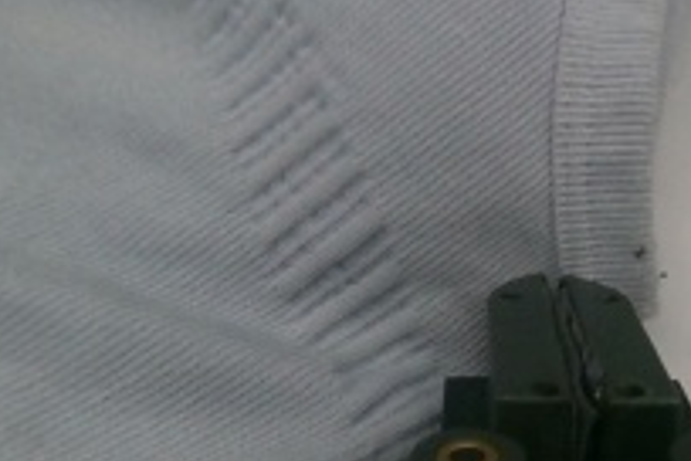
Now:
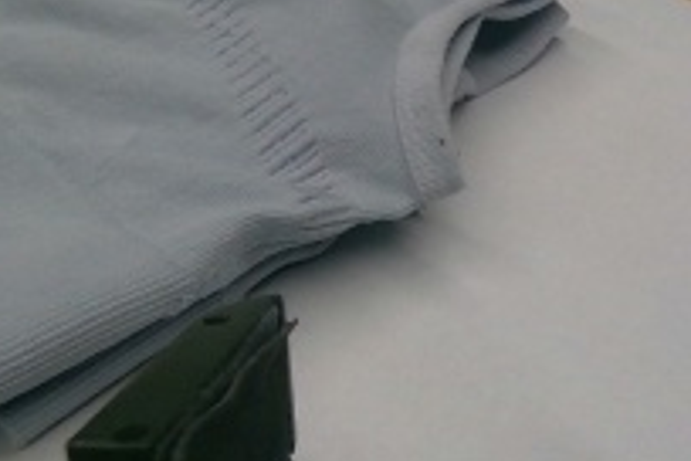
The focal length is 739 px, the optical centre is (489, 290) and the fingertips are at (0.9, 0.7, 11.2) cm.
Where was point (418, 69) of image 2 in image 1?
[609, 37]
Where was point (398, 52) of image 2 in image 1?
out of view
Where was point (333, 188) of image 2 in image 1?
[417, 346]
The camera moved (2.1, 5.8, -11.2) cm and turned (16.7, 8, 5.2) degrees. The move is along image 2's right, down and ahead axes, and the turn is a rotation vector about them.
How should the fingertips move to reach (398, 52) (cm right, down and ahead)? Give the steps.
Match in image 1: out of view, so can't triangulate
Depth by eye ≈ 22.4 cm
Right of the camera = (x - centre x) × depth / focal length = (398 - 489) × 22.4 / 739 = -2.8 cm
Down from the camera = (y - centre y) × depth / focal length = (52 - 290) × 22.4 / 739 = -7.2 cm
From the fingertips = (right, down, depth) - fingertips = (-2.8, -7.2, 22.4) - (0.9, 0.7, 11.2) = (-3.7, -7.9, 11.2) cm
Between the fingers? no
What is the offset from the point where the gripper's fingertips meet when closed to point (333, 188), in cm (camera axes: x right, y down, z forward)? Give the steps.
Match in image 1: (417, 346)
Lens distortion: small
Without the rotation = (417, 346) rotated by (-16.7, -8, -5.2) degrees = (318, 591)
Shift in y = 591 - 188 = 403 px
Pixels from centre = 591 - 290 = 301 px
Depth = (focal length × move down - pixels from centre × move ahead) / shift = (739 × 5.8 - 301 × (-11.2)) / 403 = (4286.2 - (-3371.2)) / 403 = 7657.4 / 403 = 19.0 cm
Right of the camera = (x - centre x) × depth / focal length = (333 - 489) × 19.0 / 739 = -4.0 cm
Down from the camera = (y - centre y) × depth / focal length = (188 - 290) × 19.0 / 739 = -2.6 cm
From the fingertips = (right, down, depth) - fingertips = (-4.0, -2.6, 19.0) - (0.9, 0.7, 11.2) = (-4.9, -3.3, 7.8) cm
Between the fingers? no
